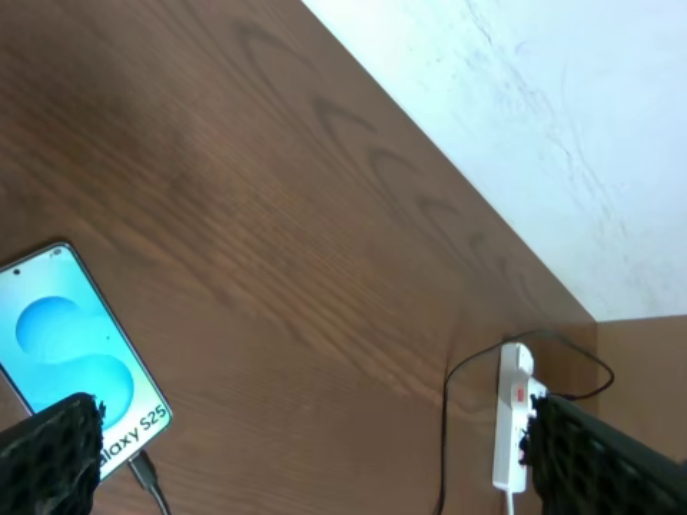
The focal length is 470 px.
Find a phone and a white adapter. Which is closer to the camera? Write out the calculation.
Phone: pixel (33, 308), depth ≈ 27.8 cm
White adapter: pixel (520, 386), depth ≈ 64.9 cm
Compare the depths: 27.8 < 64.9
Answer: phone
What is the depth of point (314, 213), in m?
0.470
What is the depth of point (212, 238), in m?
0.384
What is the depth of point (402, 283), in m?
0.559
